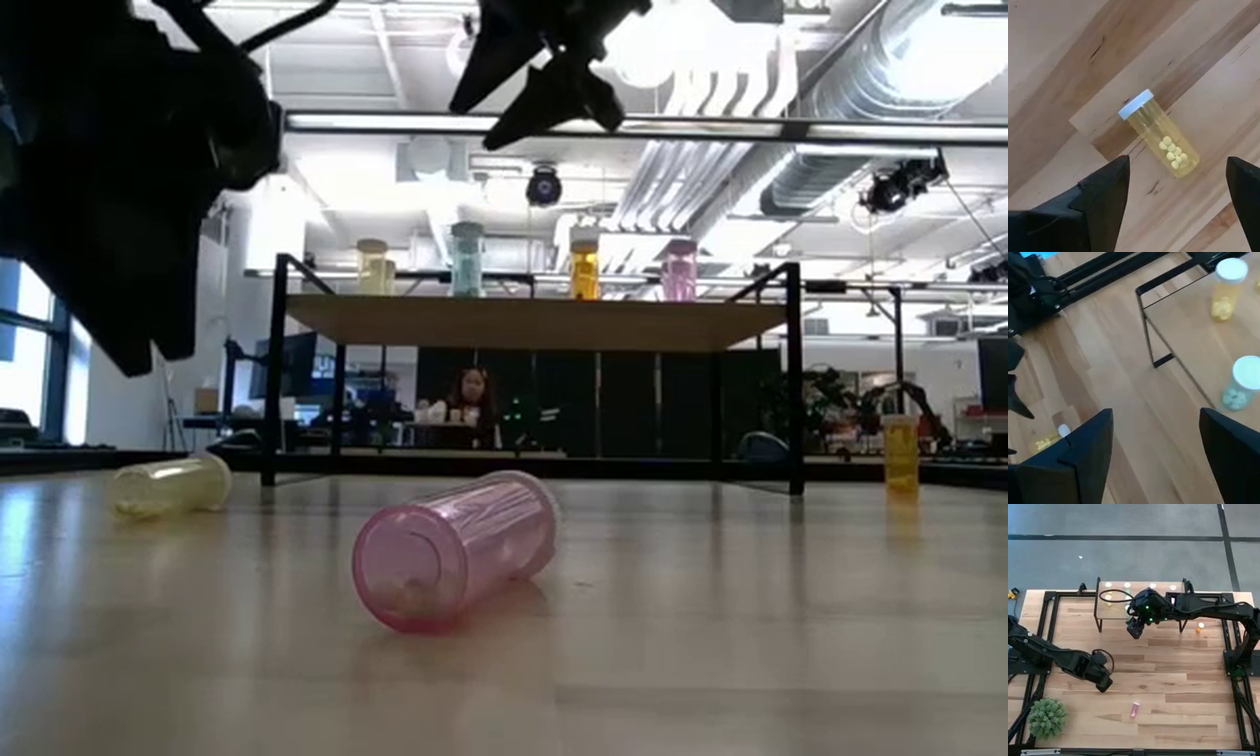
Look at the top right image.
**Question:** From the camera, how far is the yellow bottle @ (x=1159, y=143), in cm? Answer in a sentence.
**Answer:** The range from the camera to the yellow bottle @ (x=1159, y=143) is 16.9 cm.

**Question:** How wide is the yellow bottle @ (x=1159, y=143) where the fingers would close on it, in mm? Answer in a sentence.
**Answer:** Width-wise, the yellow bottle @ (x=1159, y=143) comes in at 25 mm.

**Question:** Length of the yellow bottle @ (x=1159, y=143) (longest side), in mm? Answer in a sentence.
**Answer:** The length of the yellow bottle @ (x=1159, y=143) is about 68 mm.

